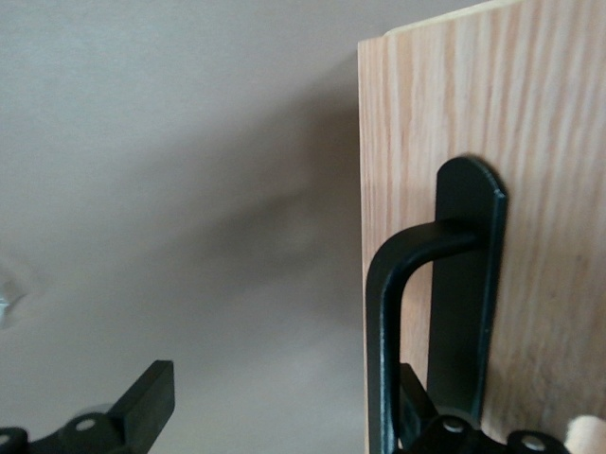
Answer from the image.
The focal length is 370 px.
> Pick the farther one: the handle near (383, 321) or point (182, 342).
Point (182, 342).
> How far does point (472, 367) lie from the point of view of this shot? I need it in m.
Roughly 0.132m.
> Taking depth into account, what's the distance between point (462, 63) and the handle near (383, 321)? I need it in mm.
Roughly 90mm.
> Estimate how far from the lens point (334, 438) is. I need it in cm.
Roughly 50.3cm.
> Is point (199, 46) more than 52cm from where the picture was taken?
No.
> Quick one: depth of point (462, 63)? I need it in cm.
Roughly 12.1cm.
